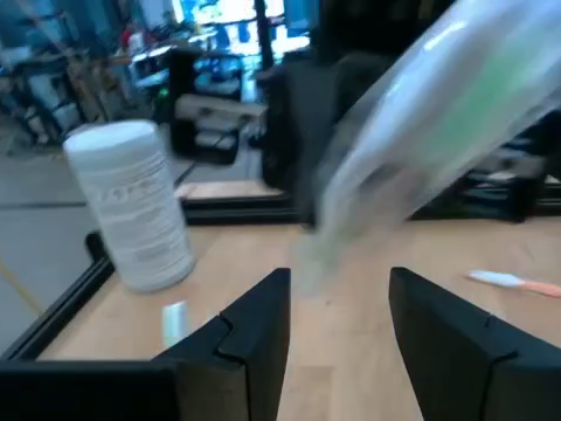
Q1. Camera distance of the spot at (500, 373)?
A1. It's roughly 5.4 cm from the lens.

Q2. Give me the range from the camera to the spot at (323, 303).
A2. Estimated at 45.9 cm.

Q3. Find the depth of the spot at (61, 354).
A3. The spot at (61, 354) sits about 45.2 cm away.

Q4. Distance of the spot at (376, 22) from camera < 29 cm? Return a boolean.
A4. True

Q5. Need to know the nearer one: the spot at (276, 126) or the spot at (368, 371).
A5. The spot at (276, 126) is nearer the lens.

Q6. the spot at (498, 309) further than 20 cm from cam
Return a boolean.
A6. True

